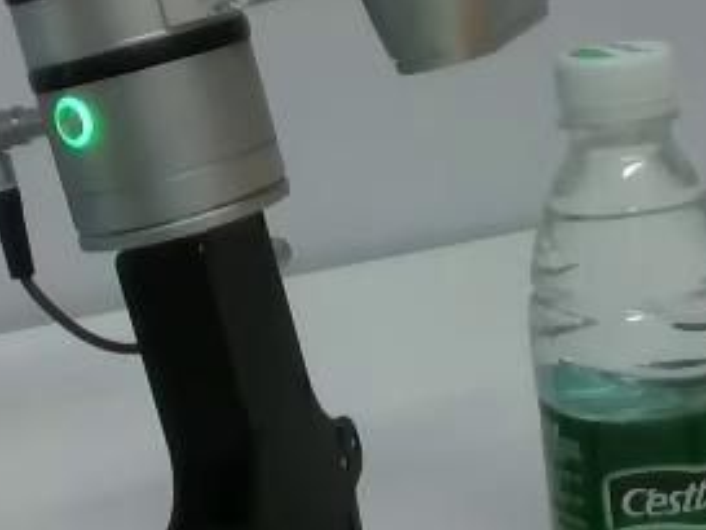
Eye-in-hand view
**camera to point [37, 515] distance pls**
622mm

**If you stretched a string from point [381, 115] straight to point [63, 497], how long would it be?**
334mm

**Quick one: point [381, 115] or point [63, 497], which is farther out from the camera?**
point [381, 115]

**Is point [391, 166] nearer to the point the photo was taken from than point [603, 477]? True or false?**
false

**How much distance separates the camera from point [632, 301]?**
420mm

**What distance is there between point [169, 179] and point [603, 477]?**
149mm

**Where along the depth axis is point [169, 179], counting from the camera?**
368mm

